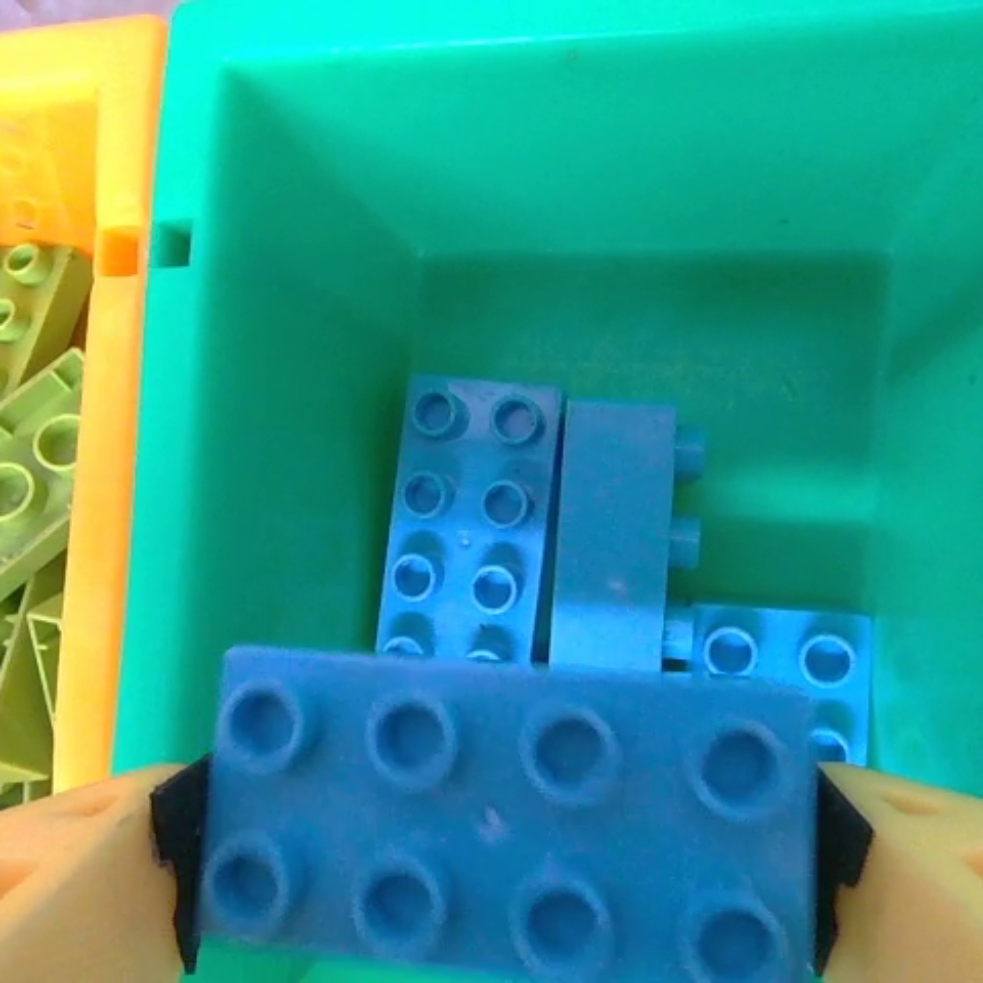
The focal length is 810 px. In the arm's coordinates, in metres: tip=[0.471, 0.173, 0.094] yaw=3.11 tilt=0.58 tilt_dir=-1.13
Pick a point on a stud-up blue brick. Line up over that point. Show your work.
Stud-up blue brick: at (521, 820)
Where the gripper would land: (501, 804)
Gap right in the picture ≈ 0.007 m
Gap up in the picture ≈ 0.004 m
Picture right, in the arm's axes = (cos(yaw), sin(yaw)) = (cos(3.11), sin(3.11)) = (-1.000, 0.032)
Picture up, in the arm's axes = (-sin(yaw), cos(yaw)) = (-0.032, -1.000)
Move = gap right × picture right + gap up × picture up = 0.007 × (-1.000, 0.032) + 0.004 × (-0.032, -1.000) = (-0.007, -0.004) m
Target = tip + move = (0.471, 0.173) + (-0.007, -0.004) = (0.464, 0.169) m
Length of the move = √((-0.007)² + (-0.004)²) = 0.008 m
Lined up to begin with (within 0.02 m)? 0.008 < 0.02, so yes
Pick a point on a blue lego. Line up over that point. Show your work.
Blue lego: at (621, 537)
Where the gripper would land: (501, 804)
Gap right in the picture ≈ 0.009 m
Gap up in the picture ≈ 0.032 m
Picture right, in the arm's axes = (cos(yaw), sin(yaw)) = (cos(3.11), sin(3.11)) = (-1.000, 0.032)
Picture up, in the arm's axes = (-sin(yaw), cos(yaw)) = (-0.032, -1.000)
Move = gap right × picture right + gap up × picture up = 0.009 × (-1.000, 0.032) + 0.032 × (-0.032, -1.000) = (-0.010, -0.032) m
Target = tip + move = (0.471, 0.173) + (-0.010, -0.032) = (0.461, 0.141) m
Length of the move = √((-0.010)² + (-0.032)²) = 0.034 m
Lined up to begin with (within 0.02 m)? 0.034 ≥ 0.02, so no
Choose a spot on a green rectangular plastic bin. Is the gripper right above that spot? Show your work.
Green rectangular plastic bin: at (838, 226)
Where the gripper would land: (501, 804)
Gap right in the picture ≈ 0.046 m
Gap up in the picture ≈ 0.089 m
Picture right, in the arm's axes = (cos(yaw), sin(yaw)) = (cos(3.11), sin(3.11)) = (-1.000, 0.032)
Picture up, in the arm's axes = (-sin(yaw), cos(yaw)) = (-0.032, -1.000)
Move = gap right × picture right + gap up × picture up = 0.046 × (-1.000, 0.032) + 0.089 × (-0.032, -1.000) = (-0.049, -0.088) m
Target = tip + move = (0.471, 0.173) + (-0.049, -0.088) = (0.422, 0.085) m
Length of the move = √((-0.049)² + (-0.088)²) = 0.101 m
Lined up (within 0.02 m)? 0.101 ≥ 0.02, so no
